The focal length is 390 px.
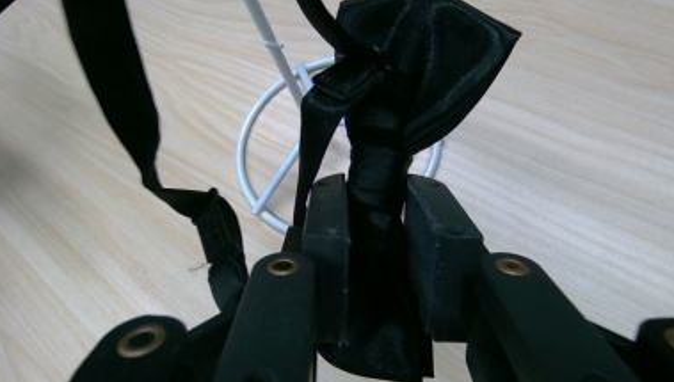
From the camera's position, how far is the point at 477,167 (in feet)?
0.75

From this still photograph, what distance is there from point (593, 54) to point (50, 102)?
0.43 meters

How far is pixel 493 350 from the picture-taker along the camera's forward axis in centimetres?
6.6

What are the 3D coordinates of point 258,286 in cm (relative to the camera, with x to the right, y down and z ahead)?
(-1.3, 1.6, 6.6)

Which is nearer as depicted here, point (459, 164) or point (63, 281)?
point (459, 164)

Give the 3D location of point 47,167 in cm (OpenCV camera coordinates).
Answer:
(-23.1, -1.9, 30.9)

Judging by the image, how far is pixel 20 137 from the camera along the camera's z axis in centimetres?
33.1

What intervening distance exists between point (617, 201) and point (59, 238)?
0.36 meters

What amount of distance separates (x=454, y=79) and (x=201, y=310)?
20.3 cm

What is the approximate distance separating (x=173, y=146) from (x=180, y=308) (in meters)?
0.12

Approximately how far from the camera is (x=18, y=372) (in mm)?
244

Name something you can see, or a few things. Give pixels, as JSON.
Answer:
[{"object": "long black strap", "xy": [118, 103]}, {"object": "black bow tie", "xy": [411, 68]}]

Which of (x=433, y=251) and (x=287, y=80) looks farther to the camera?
(x=287, y=80)

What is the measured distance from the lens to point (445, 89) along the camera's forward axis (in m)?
0.09

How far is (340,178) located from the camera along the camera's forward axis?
0.11m

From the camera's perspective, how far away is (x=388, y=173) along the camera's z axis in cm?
9.5

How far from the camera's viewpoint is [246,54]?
0.31 meters

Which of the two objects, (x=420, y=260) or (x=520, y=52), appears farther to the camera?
(x=520, y=52)
